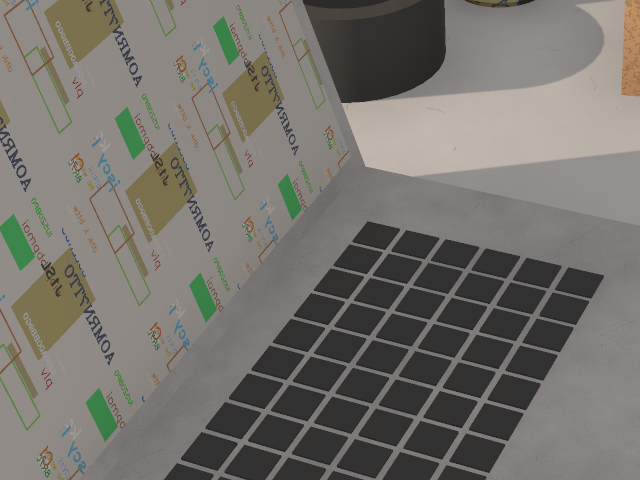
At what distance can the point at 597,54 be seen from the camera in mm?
919

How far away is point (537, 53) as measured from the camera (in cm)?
92.4

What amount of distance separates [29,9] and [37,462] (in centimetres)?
16.5

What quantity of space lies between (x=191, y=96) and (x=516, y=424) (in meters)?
0.188

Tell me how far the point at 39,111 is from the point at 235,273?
0.433ft

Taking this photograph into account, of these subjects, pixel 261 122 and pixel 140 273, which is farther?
pixel 261 122

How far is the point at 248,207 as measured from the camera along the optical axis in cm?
74.7

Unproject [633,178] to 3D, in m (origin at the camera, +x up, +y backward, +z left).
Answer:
(0.029, -0.823, -0.148)

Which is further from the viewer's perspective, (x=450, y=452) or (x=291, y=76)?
(x=291, y=76)

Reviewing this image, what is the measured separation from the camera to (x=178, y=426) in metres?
0.683

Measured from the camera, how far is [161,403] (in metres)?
0.693

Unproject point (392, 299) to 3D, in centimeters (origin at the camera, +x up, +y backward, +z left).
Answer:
(-2.5, -73.9, -3.1)

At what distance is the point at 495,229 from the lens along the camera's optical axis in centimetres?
77.7

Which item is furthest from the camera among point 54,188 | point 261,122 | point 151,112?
point 261,122

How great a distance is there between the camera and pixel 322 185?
795mm

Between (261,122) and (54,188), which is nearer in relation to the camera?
(54,188)

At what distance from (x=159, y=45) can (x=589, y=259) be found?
0.679ft

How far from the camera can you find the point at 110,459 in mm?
666

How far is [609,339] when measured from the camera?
2.328 ft

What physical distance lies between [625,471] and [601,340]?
0.077 meters

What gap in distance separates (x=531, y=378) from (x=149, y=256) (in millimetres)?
159

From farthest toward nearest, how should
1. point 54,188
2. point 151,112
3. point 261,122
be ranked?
point 261,122
point 151,112
point 54,188

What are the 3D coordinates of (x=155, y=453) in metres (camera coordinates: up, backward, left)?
(-0.082, -0.672, 0.063)
